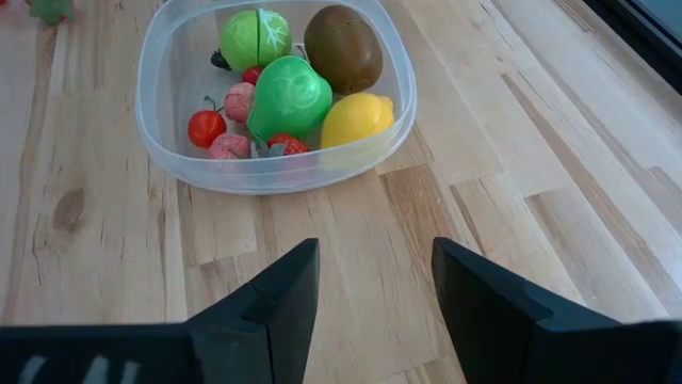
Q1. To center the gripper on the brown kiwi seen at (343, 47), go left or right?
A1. left

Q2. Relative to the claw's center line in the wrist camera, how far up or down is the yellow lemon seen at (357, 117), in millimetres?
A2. 25 up

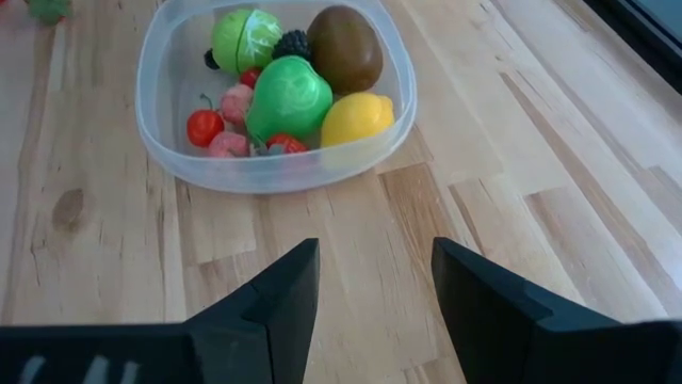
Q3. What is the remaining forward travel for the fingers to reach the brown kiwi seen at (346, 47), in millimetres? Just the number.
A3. 149

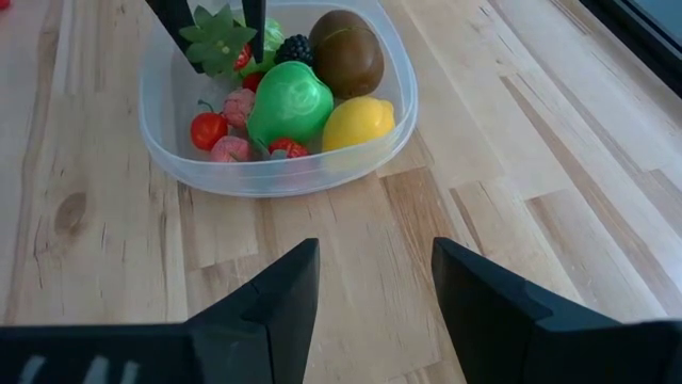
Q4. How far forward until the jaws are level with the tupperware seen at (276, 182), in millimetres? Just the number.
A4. 96

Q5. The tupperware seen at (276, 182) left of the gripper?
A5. yes

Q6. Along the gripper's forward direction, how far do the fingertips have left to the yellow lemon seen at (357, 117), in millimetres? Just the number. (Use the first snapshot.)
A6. 114

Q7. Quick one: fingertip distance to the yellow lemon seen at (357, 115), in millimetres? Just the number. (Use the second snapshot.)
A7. 117

